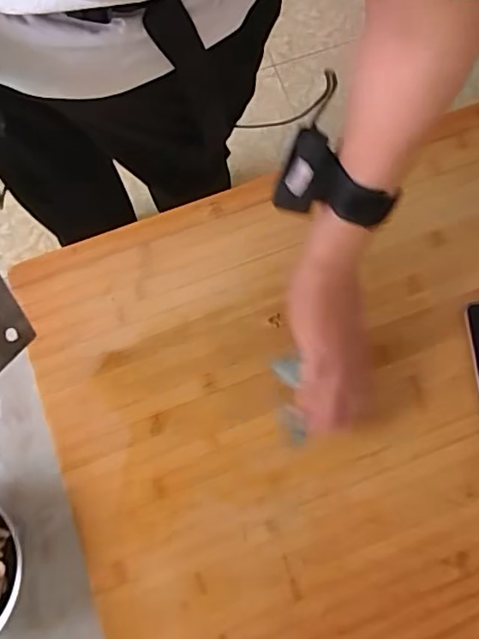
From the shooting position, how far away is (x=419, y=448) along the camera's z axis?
1.868ft

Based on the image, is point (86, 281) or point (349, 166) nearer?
point (349, 166)

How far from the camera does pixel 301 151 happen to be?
440 mm

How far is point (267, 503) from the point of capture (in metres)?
0.571

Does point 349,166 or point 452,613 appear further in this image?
point 452,613

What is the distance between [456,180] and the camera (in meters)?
0.609

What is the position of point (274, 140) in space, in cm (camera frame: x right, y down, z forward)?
(8.4, -43.2, 130.5)

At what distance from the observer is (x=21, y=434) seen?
23.69 inches

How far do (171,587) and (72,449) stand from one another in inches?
6.13

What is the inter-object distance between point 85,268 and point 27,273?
0.055m

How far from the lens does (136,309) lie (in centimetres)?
59.2

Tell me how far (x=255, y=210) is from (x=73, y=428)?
281mm

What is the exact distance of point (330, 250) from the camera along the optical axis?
49.8cm

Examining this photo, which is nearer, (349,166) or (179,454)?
(349,166)

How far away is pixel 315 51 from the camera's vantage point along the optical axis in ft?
4.430

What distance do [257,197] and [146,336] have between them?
18.3 cm

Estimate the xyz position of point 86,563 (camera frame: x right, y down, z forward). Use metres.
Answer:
(-0.138, 0.216, 0.571)

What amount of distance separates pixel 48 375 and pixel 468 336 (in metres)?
0.418

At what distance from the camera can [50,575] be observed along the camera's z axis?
22.97 inches

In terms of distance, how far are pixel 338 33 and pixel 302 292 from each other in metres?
1.107

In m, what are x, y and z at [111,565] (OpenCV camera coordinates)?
(-0.115, 0.218, 0.569)
